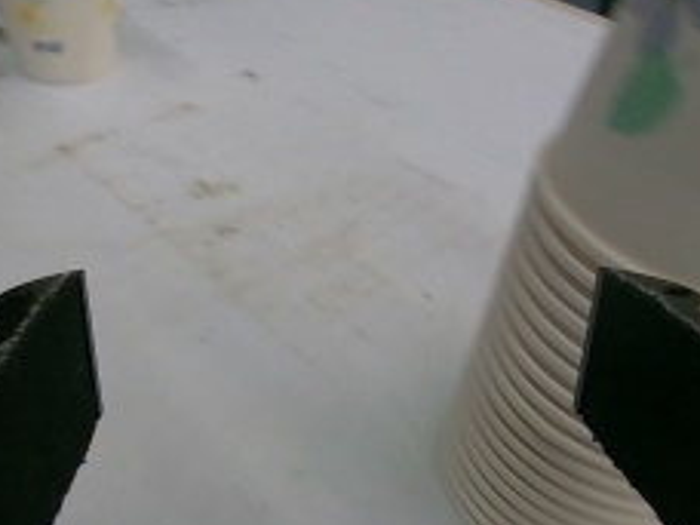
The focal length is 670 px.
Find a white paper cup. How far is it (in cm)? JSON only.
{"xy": [56, 10], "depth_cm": 32.6}
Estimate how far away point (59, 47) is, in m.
0.34
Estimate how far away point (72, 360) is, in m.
0.10
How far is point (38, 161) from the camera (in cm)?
29.8
